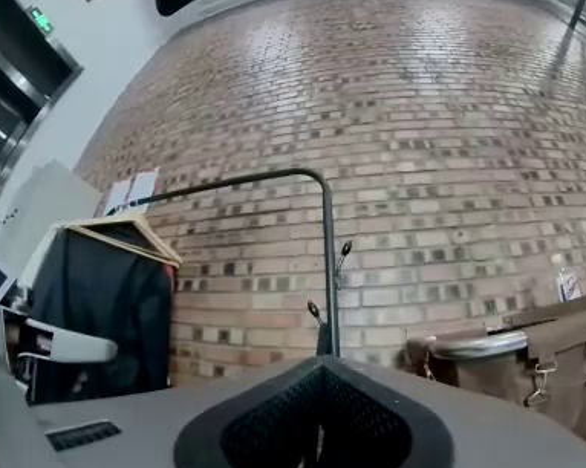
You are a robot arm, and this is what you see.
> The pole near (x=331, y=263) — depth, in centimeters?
The depth is 52.9 centimeters.
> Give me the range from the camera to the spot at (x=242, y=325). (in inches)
I'd estimate 30.3 inches.
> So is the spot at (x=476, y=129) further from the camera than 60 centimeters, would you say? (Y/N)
Y
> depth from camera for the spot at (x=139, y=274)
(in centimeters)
The spot at (x=139, y=274) sits about 80.1 centimeters away.
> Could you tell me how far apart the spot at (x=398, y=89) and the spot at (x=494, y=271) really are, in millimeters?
About 1015 millimeters apart.
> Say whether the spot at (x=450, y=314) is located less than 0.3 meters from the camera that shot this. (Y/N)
N
